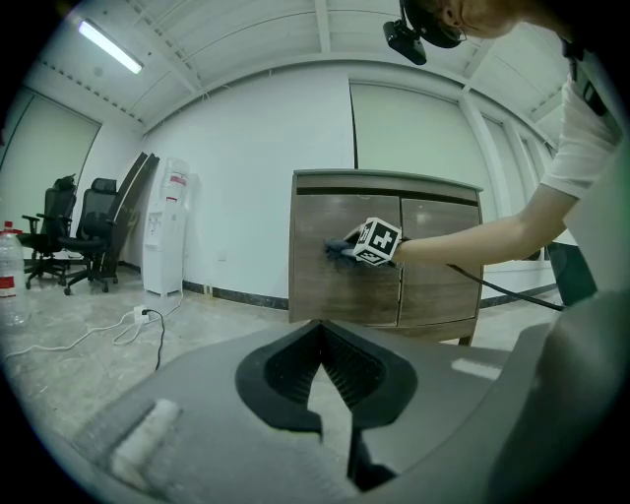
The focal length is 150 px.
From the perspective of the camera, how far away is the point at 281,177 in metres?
1.07

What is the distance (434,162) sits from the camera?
1.04 meters

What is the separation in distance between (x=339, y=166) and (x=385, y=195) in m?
0.71

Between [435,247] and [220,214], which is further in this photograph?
[220,214]

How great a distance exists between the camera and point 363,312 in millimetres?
455

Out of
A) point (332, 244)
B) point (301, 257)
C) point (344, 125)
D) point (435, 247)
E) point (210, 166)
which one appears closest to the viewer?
point (435, 247)

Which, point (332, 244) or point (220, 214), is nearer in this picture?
point (332, 244)

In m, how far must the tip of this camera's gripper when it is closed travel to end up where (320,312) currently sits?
0.40

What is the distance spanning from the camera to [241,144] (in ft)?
3.70

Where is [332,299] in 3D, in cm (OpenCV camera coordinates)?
(5.6, 17.0, 46.9)

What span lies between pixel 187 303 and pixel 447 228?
5.293ft

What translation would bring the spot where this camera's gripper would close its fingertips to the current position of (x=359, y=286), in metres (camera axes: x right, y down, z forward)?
(0.137, 0.073, 0.350)

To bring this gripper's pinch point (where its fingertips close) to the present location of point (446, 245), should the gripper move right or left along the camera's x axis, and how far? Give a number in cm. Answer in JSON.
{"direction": "right", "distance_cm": 25.5}

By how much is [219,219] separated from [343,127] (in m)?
1.30

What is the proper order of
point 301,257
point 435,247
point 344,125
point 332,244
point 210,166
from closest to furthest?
point 435,247, point 332,244, point 301,257, point 344,125, point 210,166

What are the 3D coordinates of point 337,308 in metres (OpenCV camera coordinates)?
(0.073, 0.200, 0.466)

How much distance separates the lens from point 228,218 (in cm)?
111.6

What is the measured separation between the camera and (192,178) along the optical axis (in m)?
1.19

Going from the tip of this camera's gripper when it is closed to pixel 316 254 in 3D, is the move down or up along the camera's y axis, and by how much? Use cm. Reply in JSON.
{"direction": "up", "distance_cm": 3.3}

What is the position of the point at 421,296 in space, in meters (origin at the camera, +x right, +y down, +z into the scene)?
(0.363, 0.166, 0.428)

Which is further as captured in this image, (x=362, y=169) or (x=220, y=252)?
(x=220, y=252)

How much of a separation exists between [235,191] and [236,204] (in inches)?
4.65

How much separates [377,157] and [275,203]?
0.98 meters

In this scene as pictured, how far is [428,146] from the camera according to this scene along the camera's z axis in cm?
104.9

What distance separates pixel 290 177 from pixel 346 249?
2.895 ft

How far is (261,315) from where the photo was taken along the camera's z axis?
0.92 meters

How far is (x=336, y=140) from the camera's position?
1.03m
